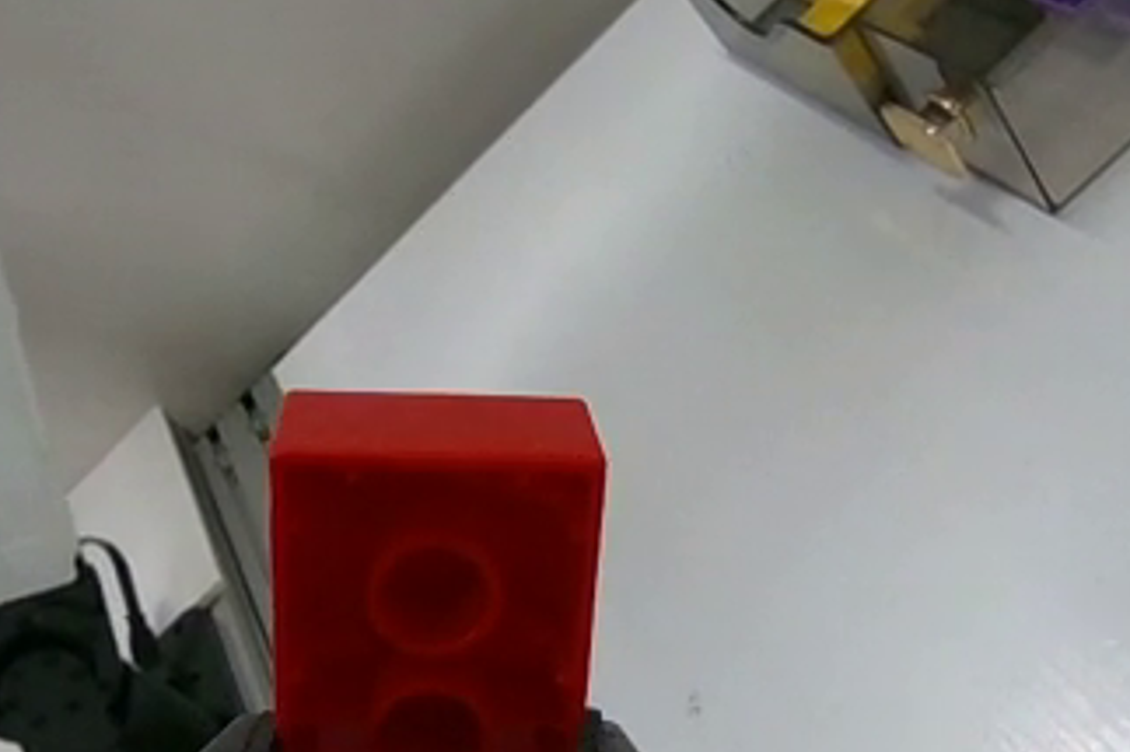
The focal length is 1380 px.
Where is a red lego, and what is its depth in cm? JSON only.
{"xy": [432, 515], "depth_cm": 12.9}
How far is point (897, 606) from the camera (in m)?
0.43
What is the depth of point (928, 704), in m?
0.41
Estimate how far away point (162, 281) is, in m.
0.79
